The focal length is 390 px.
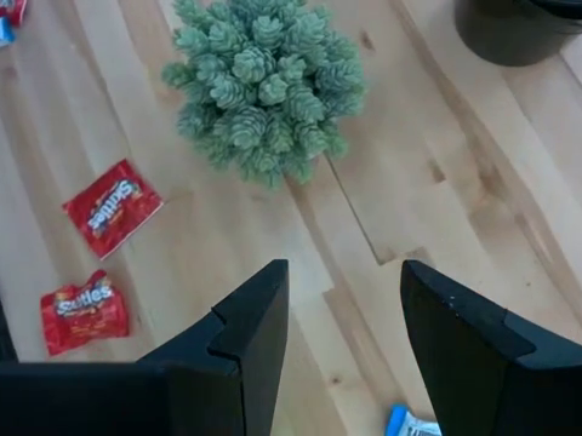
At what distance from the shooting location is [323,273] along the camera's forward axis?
356 millimetres

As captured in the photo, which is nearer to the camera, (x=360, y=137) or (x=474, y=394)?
(x=474, y=394)

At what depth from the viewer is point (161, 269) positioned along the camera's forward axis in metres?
0.389

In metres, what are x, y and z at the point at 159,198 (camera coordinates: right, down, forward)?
(-0.128, -0.020, 0.397)

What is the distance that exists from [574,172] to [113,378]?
389mm

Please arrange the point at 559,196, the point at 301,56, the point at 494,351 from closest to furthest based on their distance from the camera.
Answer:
the point at 494,351 < the point at 301,56 < the point at 559,196

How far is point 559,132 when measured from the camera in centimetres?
32.7

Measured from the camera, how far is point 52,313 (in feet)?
1.268

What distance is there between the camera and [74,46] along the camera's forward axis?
44.1 centimetres

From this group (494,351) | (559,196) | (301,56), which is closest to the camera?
(494,351)

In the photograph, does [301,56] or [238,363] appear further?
[301,56]

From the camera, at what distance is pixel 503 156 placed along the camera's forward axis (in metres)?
0.334

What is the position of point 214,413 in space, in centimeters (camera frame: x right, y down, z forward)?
(-1.0, 2.5, 5.1)

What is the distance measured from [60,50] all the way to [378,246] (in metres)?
0.402

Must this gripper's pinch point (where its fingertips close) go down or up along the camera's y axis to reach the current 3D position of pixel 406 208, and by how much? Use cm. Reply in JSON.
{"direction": "up", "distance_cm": 2.6}

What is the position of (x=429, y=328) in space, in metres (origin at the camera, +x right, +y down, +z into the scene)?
(0.031, 0.024, 0.085)

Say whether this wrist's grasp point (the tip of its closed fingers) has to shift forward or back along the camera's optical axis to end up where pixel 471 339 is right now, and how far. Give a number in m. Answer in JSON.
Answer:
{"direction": "back", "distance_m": 0.042}

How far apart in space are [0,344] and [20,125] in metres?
0.229

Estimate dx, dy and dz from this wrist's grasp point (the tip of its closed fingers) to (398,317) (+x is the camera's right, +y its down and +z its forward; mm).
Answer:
(75, 69, 230)

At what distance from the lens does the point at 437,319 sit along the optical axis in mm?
80

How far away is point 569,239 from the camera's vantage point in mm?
315

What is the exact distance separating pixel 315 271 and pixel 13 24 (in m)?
0.436

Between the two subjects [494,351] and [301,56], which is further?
[301,56]

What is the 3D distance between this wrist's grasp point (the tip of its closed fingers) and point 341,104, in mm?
196

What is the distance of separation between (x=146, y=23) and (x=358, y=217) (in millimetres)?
305

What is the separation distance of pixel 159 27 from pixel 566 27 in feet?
1.227

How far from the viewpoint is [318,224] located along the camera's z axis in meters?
0.363
